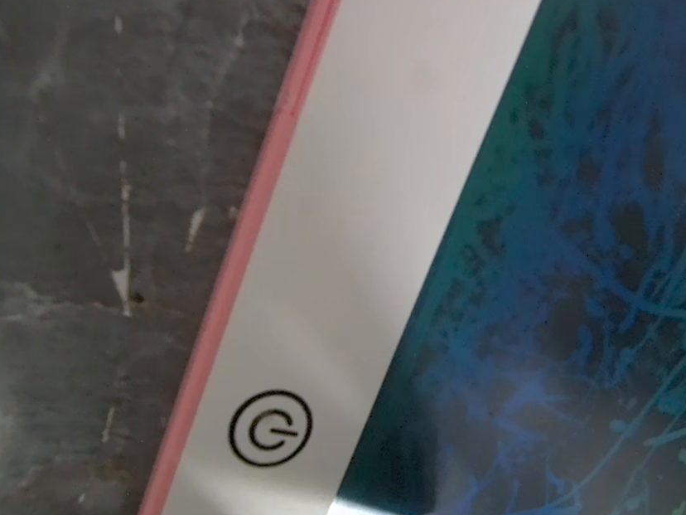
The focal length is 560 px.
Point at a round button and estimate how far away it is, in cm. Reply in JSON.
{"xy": [269, 429], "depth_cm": 8.8}
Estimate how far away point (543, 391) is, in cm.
10.5
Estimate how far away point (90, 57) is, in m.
0.066
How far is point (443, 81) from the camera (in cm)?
8.0
